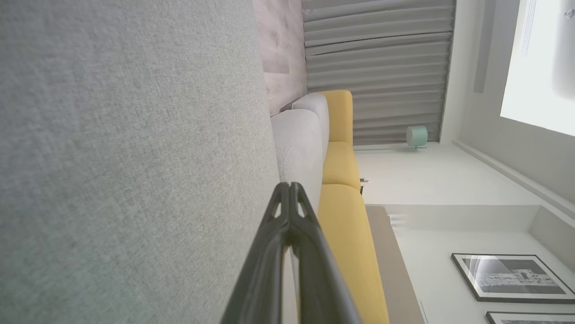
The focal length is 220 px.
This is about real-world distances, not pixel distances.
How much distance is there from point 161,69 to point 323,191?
1583 millimetres

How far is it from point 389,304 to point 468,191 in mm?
1573

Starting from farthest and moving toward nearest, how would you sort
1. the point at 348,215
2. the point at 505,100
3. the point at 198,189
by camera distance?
the point at 505,100 > the point at 348,215 > the point at 198,189

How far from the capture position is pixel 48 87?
0.082 metres

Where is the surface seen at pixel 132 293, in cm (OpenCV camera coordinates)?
(-8.4, 6.6, 11.5)

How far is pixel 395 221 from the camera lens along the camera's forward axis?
77.02 inches

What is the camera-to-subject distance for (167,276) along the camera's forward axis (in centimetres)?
13.7

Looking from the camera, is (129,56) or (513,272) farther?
(513,272)

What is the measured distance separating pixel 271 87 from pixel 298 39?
159.1 cm

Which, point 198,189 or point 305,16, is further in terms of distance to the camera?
point 305,16

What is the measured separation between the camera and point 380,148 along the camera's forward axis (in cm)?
346.1

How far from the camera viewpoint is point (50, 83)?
0.083 metres

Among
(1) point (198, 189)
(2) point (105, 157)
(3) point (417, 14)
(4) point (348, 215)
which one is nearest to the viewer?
(2) point (105, 157)

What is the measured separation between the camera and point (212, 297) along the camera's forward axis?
0.180 metres

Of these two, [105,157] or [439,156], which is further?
[439,156]

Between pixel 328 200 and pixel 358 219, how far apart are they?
0.275 metres

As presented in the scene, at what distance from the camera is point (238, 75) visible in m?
0.249

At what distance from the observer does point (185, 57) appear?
0.527 ft

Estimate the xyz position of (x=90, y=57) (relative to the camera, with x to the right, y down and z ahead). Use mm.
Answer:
(-91, -53, 97)

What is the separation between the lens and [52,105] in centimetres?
8.4

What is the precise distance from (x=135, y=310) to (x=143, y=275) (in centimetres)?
1.8

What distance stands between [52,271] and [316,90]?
369.8cm

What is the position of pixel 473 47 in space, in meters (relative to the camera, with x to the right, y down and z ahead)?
(2.534, -1.683, 2.851)
